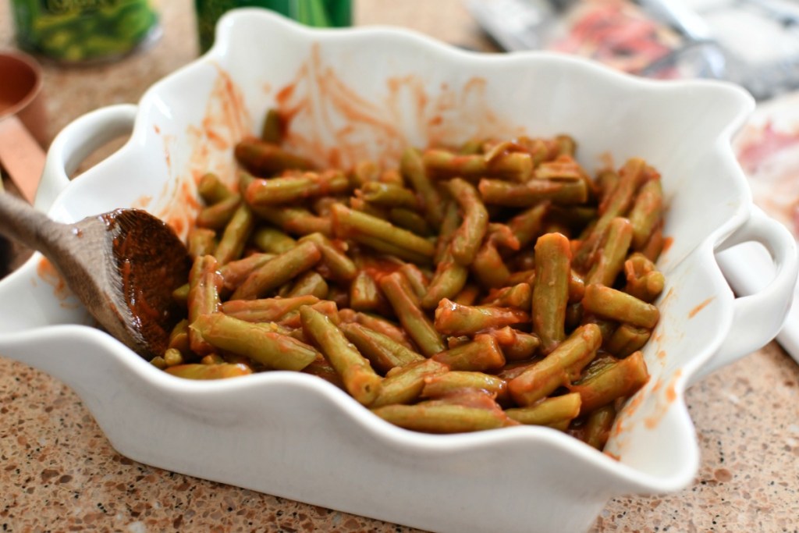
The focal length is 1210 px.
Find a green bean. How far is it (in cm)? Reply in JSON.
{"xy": [443, 417], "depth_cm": 38.7}
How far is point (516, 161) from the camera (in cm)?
48.6
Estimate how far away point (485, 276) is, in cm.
47.1
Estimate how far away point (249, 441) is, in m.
0.396
